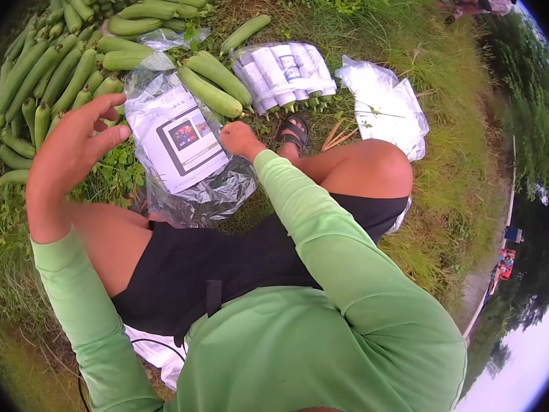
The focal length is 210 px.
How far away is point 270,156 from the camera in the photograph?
42.7 cm

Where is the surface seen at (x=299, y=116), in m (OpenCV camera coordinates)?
(0.091, -0.329, 0.728)

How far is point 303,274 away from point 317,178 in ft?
0.632

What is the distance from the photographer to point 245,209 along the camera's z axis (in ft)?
2.225

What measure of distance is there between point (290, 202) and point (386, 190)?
0.163 metres

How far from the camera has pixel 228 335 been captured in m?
0.239

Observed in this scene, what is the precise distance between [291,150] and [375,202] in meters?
0.410

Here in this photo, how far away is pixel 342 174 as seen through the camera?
361 mm

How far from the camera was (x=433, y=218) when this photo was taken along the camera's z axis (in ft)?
4.096

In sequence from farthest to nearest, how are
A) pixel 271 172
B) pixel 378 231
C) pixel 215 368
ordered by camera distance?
pixel 271 172 > pixel 378 231 > pixel 215 368

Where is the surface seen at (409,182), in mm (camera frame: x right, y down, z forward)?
(237, -43, 315)

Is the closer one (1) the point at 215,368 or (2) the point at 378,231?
(1) the point at 215,368

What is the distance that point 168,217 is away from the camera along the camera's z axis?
1.830ft

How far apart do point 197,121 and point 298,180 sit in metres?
0.417

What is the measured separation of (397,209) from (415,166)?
33.37 inches

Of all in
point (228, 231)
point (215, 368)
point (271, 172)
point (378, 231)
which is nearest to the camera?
point (215, 368)

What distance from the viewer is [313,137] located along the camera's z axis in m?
0.772

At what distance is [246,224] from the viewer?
2.262 ft

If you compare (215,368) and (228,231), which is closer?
(215,368)

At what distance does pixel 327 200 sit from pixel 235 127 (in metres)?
0.311

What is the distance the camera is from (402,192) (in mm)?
313

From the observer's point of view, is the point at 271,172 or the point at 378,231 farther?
the point at 271,172

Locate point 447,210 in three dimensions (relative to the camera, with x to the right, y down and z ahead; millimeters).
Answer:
(1418, 31, 1298)
